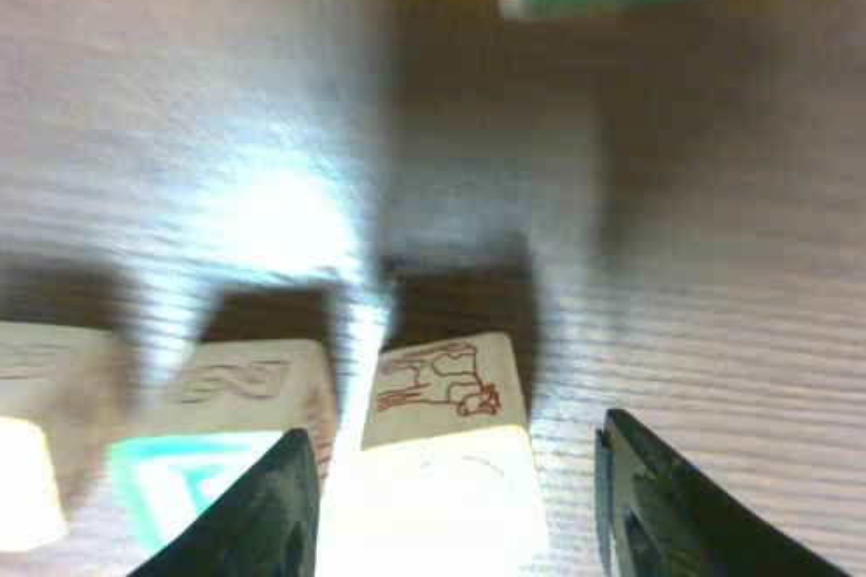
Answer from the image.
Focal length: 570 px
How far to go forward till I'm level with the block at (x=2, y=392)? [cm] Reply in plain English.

Counting only the direction the gripper points, the block at (x=2, y=392) is ahead of the jaw tips by 1.0 centimeters.

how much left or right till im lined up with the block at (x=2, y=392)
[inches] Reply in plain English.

The lateral shift required before the jaws line up with the block at (x=2, y=392) is 3.1 inches to the left.

